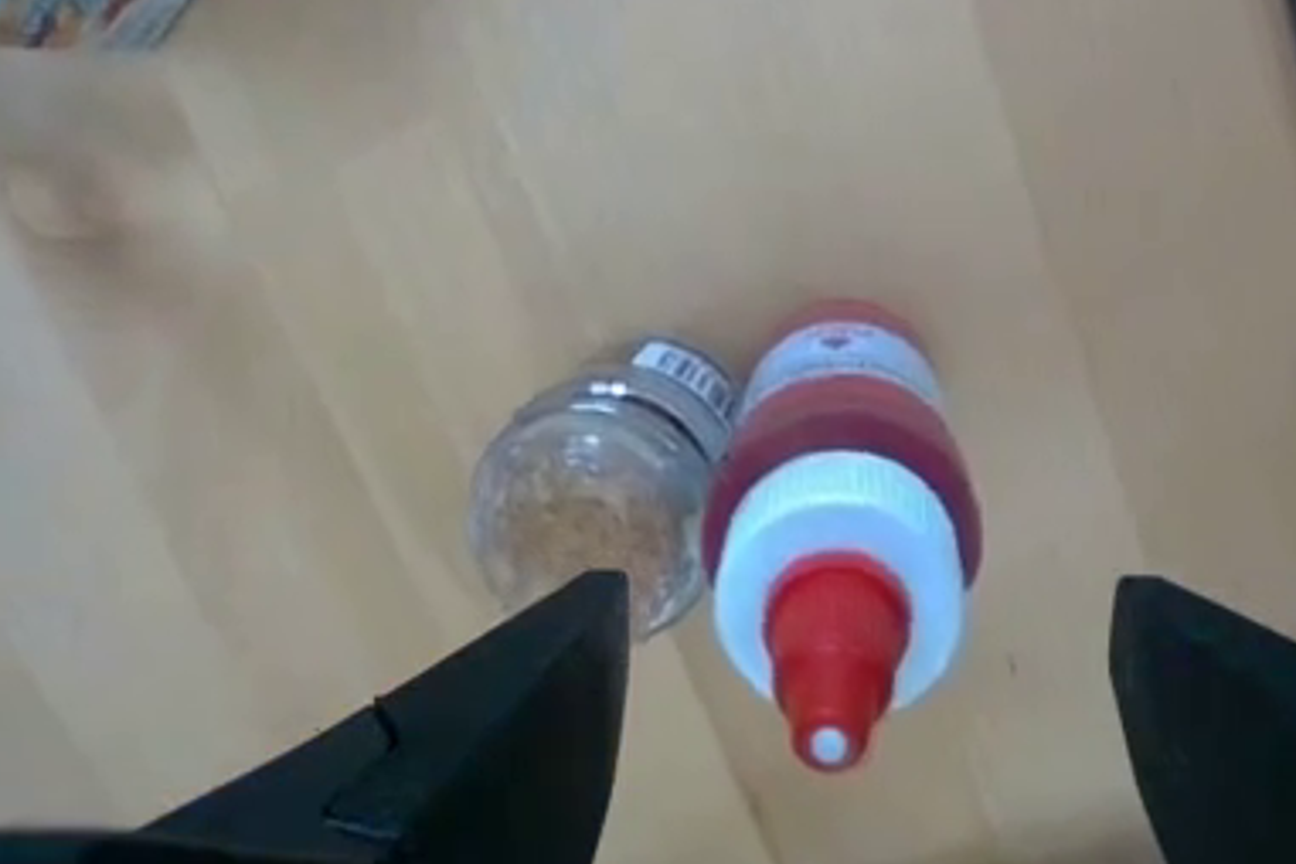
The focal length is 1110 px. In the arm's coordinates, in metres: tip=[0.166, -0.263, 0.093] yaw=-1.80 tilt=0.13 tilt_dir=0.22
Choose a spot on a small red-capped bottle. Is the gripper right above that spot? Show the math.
Small red-capped bottle: at (841, 518)
Where the gripper would land: (867, 621)
Gap right in the image ~ -0.003 m
Gap up in the image ~ 0.008 m
Image right, in the arm's axes = (cos(yaw), sin(yaw)) = (cos(-1.80), sin(-1.80)) = (-0.227, -0.974)
Image up, in the arm's axes = (-sin(yaw), cos(yaw)) = (0.974, -0.227)
Move = gap right * image right + gap up * image up = -0.003 * (-0.227, -0.974) + 0.008 * (0.974, -0.227) = (0.008, 0.001) m
Target = tip + move = (0.166, -0.263) + (0.008, 0.001) = (0.174, -0.262) m
Length of the move = sqrt(0.008**2 + 0.001**2) = 0.008 m
Lined up (within 0.02 m)? 0.008 < 0.02, so yes
